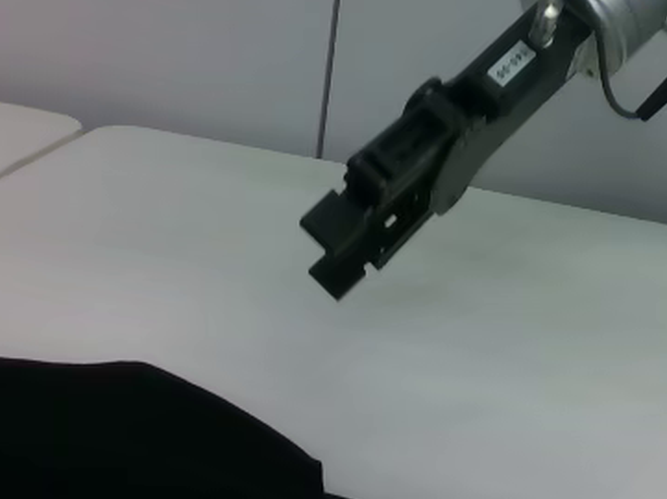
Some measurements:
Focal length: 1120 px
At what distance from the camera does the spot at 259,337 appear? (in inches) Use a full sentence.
Along the camera's viewing axis, the spot at 259,337 is 21.6 inches out.

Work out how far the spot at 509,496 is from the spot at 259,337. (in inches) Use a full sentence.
In the real scene, the spot at 509,496 and the spot at 259,337 are separated by 6.2 inches, point to point.

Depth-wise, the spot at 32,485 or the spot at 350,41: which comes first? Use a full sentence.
Of the spot at 350,41 and the spot at 32,485, the one nearer the lens is the spot at 32,485.

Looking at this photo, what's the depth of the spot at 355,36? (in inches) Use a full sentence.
By my estimate, the spot at 355,36 is 31.7 inches from the camera.

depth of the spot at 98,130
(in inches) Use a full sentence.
The camera sees the spot at 98,130 at a depth of 32.4 inches.

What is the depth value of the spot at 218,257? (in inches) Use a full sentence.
The estimated depth of the spot at 218,257 from the camera is 24.9 inches.

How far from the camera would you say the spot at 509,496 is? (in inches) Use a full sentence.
The scene depth at the spot at 509,496 is 17.4 inches.

